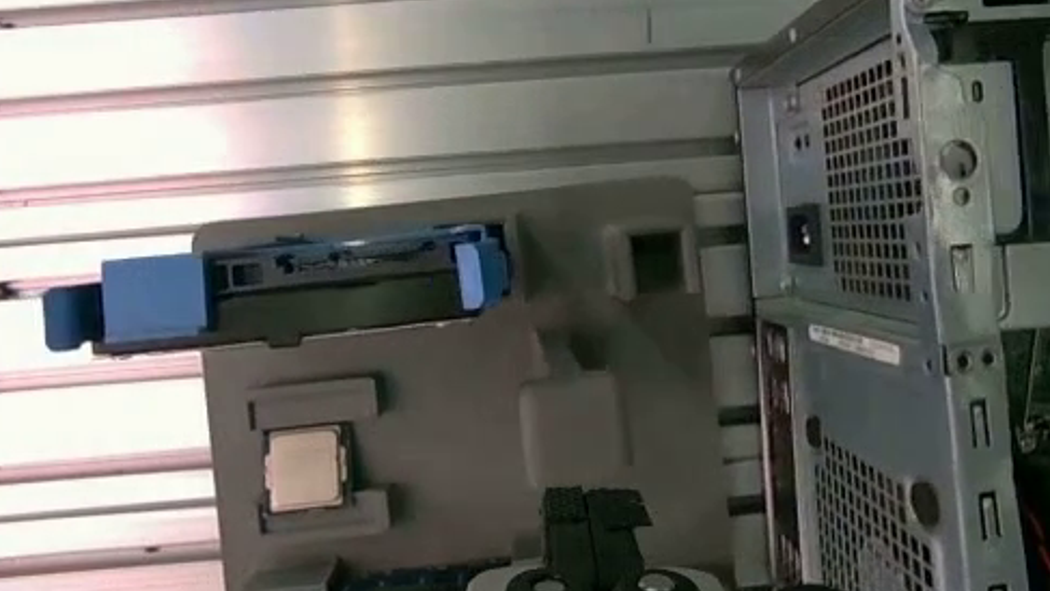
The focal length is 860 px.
What width must the gripper clear to close on the small square processor chip? Round it.
Answer: around 3 cm
Which one's nearer, the disk or the small square processor chip?
Answer: the disk
how far away is the disk at pixel column 302, row 281 from the small square processor chip at pixel column 307, row 469
Round it.
Answer: around 17 cm
